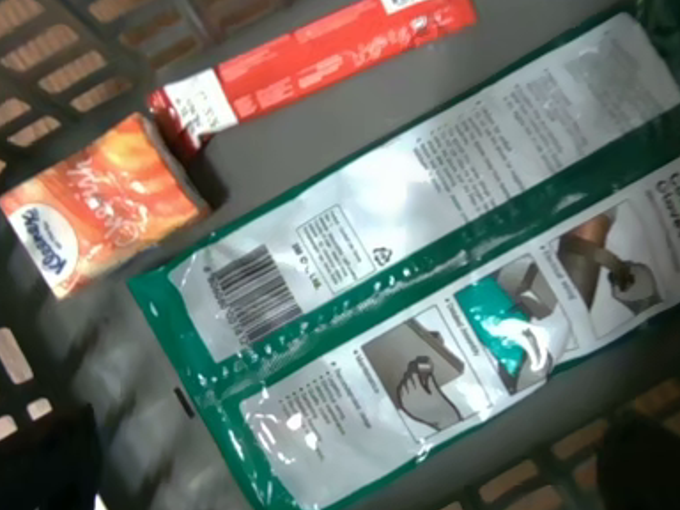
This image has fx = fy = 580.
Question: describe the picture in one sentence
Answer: A dark basket holds a large green and white glove packet, an orange Kleenex tissue pack and a long red wrapped item, seen from above.

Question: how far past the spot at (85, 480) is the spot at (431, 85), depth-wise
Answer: 0.174m

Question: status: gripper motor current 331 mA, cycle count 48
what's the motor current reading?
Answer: The gripper motor current is 331 mA.

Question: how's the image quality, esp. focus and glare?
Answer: A bit soft, with glare on the shiny packaging.

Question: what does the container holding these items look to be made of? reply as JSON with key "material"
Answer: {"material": "plastic"}

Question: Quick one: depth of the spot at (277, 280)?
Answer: 0.260m

